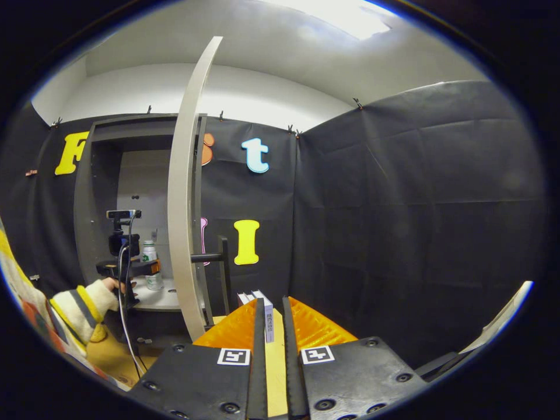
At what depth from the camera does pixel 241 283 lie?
93.7cm

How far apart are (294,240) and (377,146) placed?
2.428 ft

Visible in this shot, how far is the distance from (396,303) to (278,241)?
0.73 m

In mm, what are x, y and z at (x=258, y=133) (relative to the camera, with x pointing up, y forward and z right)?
(531, 1059, -128)

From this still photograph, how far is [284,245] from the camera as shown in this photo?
3.534ft

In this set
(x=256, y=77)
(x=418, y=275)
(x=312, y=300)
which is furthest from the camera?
(x=256, y=77)

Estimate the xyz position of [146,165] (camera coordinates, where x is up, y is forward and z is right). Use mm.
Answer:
(156, 448, -403)

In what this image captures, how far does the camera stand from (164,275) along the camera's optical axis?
1.491 feet

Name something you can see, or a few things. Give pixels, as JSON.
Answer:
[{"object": "door handle", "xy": [224, 261]}, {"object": "cabinet door", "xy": [183, 192]}]

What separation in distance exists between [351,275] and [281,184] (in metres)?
0.68

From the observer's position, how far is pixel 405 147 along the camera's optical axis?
580 mm

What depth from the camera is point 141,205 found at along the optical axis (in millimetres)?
443

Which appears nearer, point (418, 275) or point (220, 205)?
point (418, 275)

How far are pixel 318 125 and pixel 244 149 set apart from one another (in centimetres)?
47.5

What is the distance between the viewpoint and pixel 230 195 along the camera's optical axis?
3.109 feet

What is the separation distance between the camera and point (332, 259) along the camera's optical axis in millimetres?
855

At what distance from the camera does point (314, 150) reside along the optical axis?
1.03 m

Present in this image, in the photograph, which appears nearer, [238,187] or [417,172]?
[417,172]
